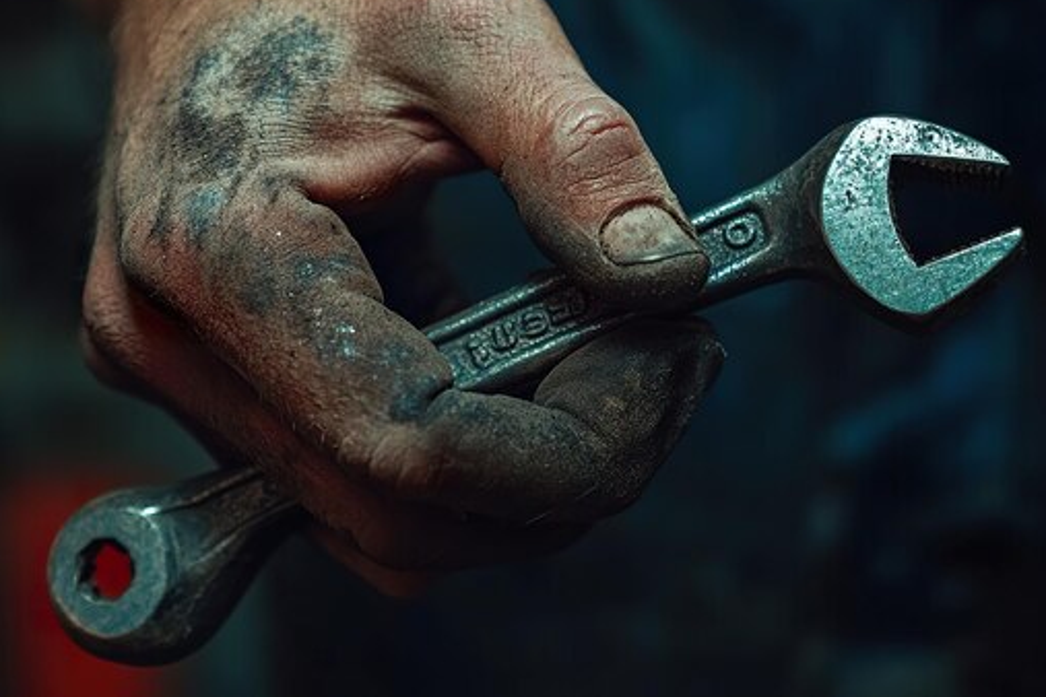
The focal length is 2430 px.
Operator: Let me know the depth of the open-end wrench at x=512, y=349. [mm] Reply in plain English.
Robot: The open-end wrench at x=512, y=349 lies at roughly 442 millimeters from the camera.
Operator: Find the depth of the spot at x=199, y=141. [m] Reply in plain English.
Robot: Measured from the camera, the spot at x=199, y=141 is 0.443 meters away.
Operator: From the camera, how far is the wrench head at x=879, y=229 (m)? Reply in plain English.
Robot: From the viewpoint of this photo, the wrench head at x=879, y=229 is 0.441 meters away.
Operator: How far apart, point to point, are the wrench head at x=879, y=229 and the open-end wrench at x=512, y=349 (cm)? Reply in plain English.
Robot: The segment joining the wrench head at x=879, y=229 and the open-end wrench at x=512, y=349 has a length of 7.0 centimeters.
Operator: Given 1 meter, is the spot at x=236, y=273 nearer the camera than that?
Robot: yes
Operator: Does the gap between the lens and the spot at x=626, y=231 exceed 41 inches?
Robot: no
